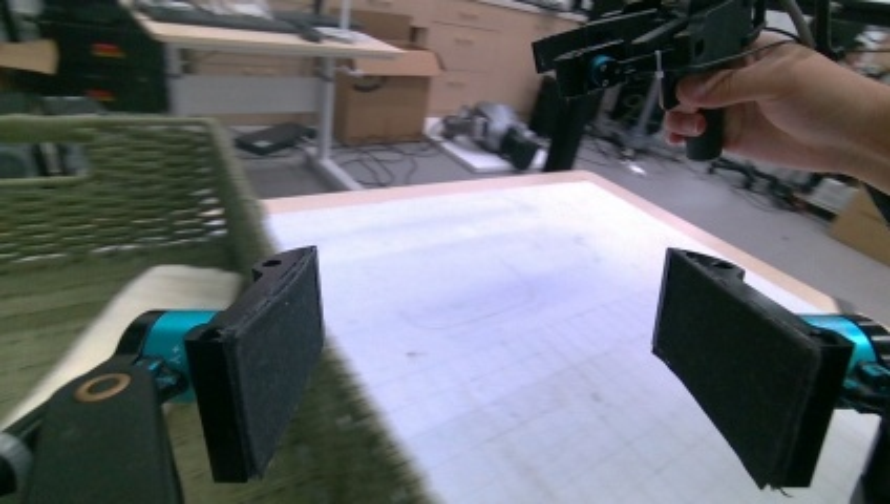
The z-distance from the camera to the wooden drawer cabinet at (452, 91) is 2.979 m.
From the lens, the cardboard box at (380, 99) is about 2.437 m away.
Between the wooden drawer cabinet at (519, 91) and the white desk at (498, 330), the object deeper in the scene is the wooden drawer cabinet.
